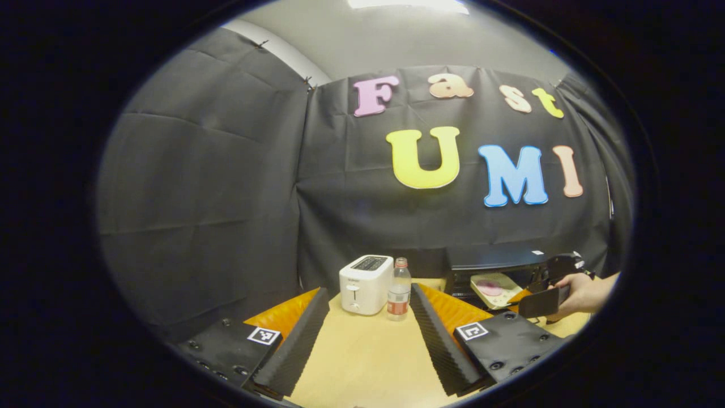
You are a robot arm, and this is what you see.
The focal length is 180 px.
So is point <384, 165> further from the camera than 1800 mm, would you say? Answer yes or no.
no
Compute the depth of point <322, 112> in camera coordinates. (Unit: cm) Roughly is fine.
101 cm
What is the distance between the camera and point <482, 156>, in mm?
675 mm
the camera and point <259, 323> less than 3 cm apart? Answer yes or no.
no
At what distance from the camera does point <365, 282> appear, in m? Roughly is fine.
0.49 m
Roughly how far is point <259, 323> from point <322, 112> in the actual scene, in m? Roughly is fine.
1.24 m
